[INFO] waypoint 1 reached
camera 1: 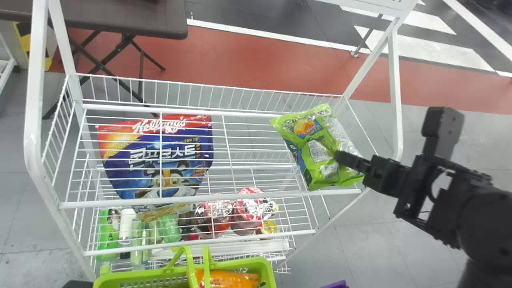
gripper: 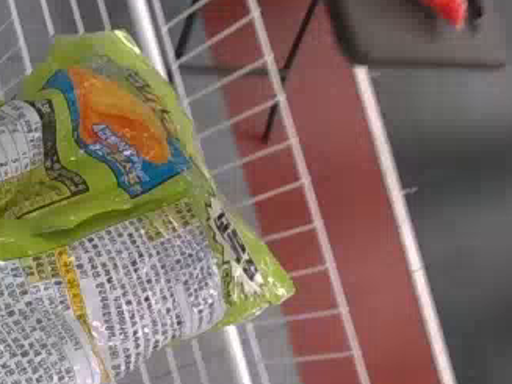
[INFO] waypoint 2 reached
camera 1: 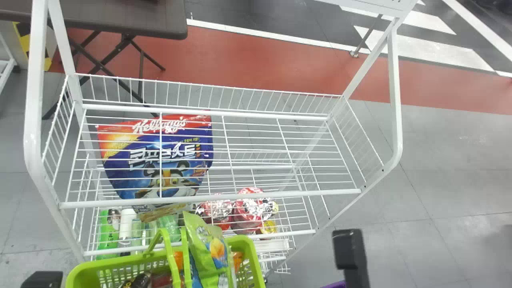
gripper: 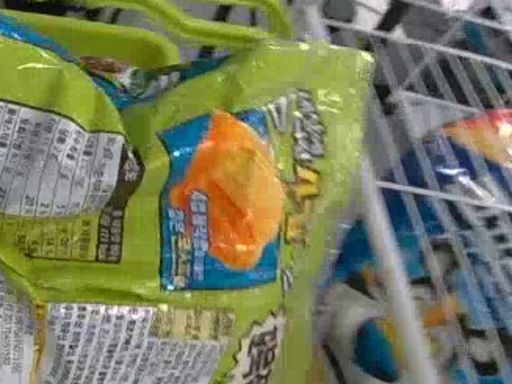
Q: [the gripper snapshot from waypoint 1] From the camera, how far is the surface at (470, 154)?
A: 3.27 m.
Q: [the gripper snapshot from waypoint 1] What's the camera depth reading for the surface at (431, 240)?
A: 2.76 m.
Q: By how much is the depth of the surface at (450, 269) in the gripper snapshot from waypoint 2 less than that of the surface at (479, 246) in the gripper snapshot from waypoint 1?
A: 2.61 m.
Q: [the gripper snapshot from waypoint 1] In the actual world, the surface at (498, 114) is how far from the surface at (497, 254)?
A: 0.91 m.
